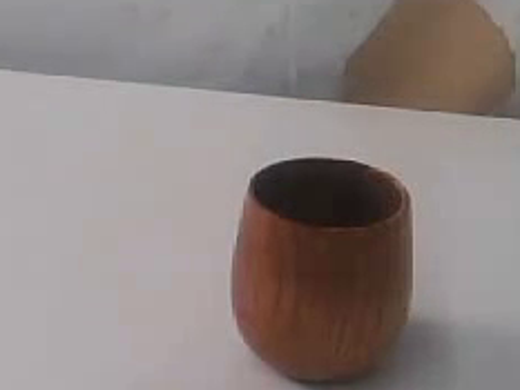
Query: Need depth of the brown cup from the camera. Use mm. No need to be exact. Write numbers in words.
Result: Four hundred twenty-six millimetres
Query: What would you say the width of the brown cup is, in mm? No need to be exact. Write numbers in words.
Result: Seventy-two millimetres
